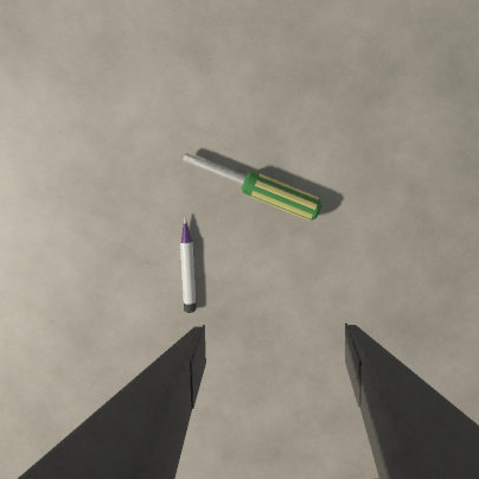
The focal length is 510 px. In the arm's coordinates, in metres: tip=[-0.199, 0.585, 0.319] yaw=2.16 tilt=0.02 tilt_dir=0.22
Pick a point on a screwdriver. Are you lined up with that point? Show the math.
Screwdriver: at (266, 190)
Spot straight below the gripper: (275, 193)
Offset right in the image ≈ -0.008 m
Offset up in the image ≈ 0.003 m
Image right, in the arm's axes = (cos(yaw), sin(yaw)) = (cos(2.16), sin(2.16)) = (-0.556, 0.831)
Image up, in the arm's axes = (-sin(yaw), cos(yaw)) = (-0.831, -0.556)
Move = offset right · image right + offset up · image up = -0.008 · (-0.556, 0.831) + 0.003 · (-0.831, -0.556) = (0.002, -0.008) m
New position = tip + move = (-0.199, 0.585) + (0.002, -0.008) = (-0.197, 0.577) m
Distance to move = √(0.002² + (-0.008)²) = 0.008 m
Lined up (within 0.02 m)? 0.008 < 0.02, so yes
